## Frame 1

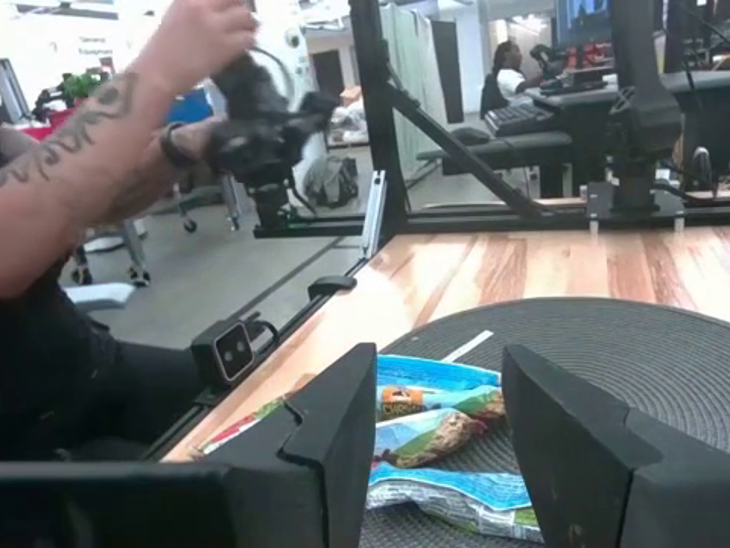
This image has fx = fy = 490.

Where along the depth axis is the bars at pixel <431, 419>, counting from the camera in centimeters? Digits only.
31.5
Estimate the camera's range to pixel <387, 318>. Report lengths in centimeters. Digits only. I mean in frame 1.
53.7
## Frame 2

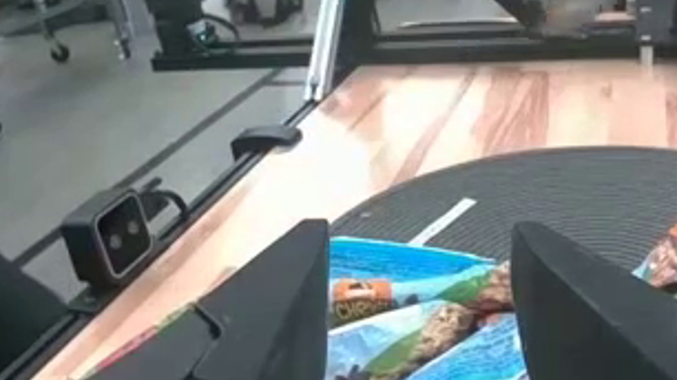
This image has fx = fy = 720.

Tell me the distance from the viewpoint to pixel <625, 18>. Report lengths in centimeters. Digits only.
74.5
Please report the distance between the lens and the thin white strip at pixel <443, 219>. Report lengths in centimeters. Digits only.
46.1
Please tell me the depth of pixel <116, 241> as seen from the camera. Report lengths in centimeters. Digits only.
43.9
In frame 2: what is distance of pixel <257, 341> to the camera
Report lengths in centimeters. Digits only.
7.0
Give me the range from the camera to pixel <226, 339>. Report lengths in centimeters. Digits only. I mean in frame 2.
7.0
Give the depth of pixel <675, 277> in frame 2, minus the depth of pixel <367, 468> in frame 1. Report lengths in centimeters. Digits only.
26.5
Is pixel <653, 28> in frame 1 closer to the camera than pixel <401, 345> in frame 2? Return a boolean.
False
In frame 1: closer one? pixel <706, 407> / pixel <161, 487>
pixel <161, 487>
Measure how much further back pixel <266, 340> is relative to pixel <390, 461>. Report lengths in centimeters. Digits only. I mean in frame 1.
21.6
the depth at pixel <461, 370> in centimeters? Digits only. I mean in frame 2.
31.0
